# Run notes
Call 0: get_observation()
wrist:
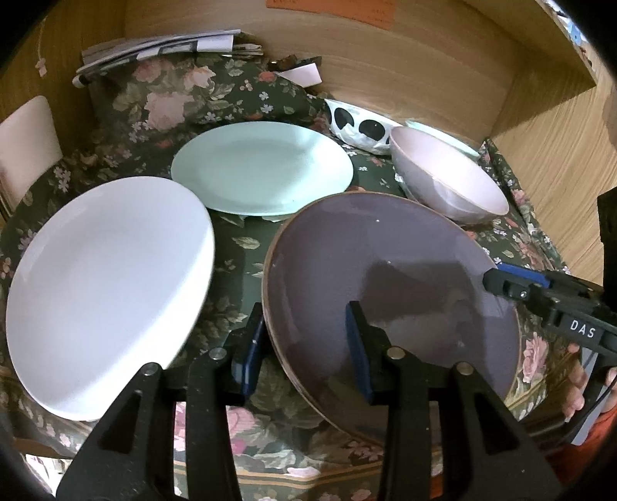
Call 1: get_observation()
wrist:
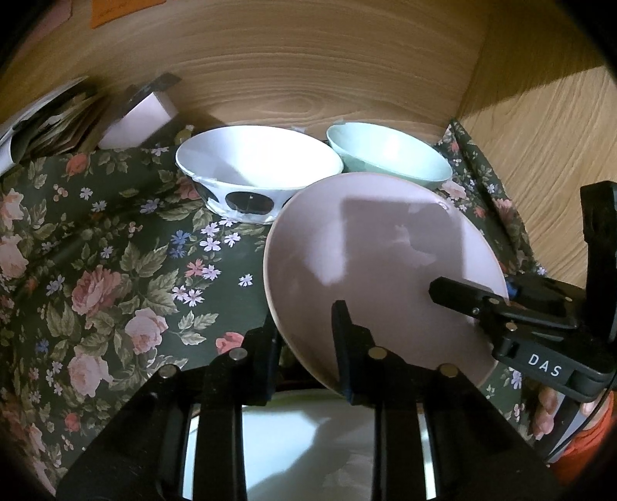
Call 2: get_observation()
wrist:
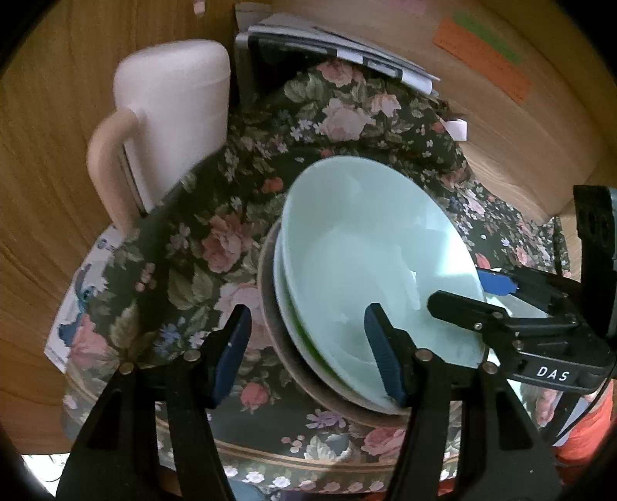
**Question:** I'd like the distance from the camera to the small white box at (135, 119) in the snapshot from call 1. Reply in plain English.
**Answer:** 13.9 cm from the camera.

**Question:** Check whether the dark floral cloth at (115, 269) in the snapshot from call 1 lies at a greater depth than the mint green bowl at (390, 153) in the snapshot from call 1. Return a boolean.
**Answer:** False

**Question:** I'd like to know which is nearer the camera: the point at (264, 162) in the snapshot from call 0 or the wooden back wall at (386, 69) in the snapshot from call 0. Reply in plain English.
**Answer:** Should be the point at (264, 162) in the snapshot from call 0.

